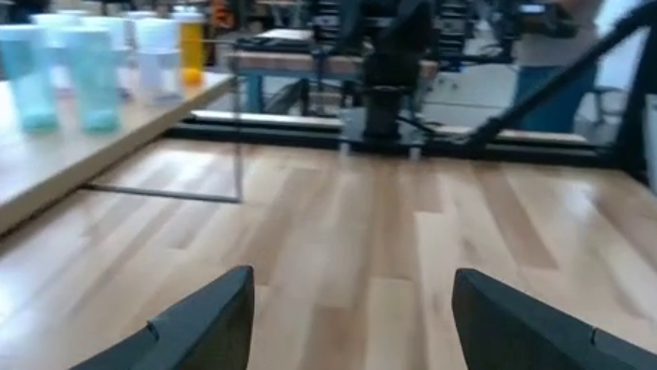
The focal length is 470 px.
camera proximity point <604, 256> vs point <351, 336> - point <351, 336>
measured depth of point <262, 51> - 180 cm
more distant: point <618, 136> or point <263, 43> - point <263, 43>
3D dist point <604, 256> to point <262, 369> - 36 cm
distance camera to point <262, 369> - 30 cm
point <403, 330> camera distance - 35 cm
